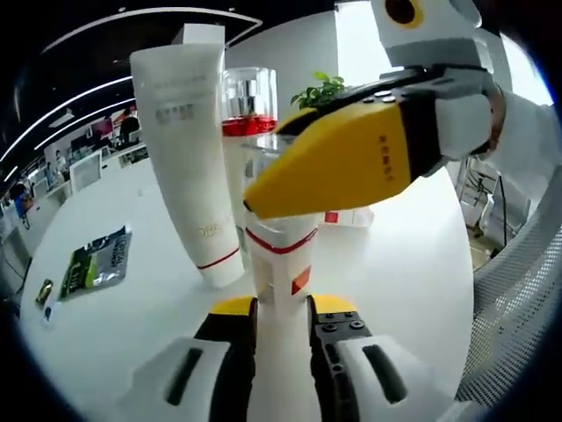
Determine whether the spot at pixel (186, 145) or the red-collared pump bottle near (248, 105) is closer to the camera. The spot at pixel (186, 145)
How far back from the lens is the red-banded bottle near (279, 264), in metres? 0.080 m
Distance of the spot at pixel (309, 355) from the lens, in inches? 3.7 in
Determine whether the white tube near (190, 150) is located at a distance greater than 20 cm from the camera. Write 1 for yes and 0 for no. 0
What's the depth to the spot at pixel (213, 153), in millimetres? 101 mm
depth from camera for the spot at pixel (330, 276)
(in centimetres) 15.5 cm
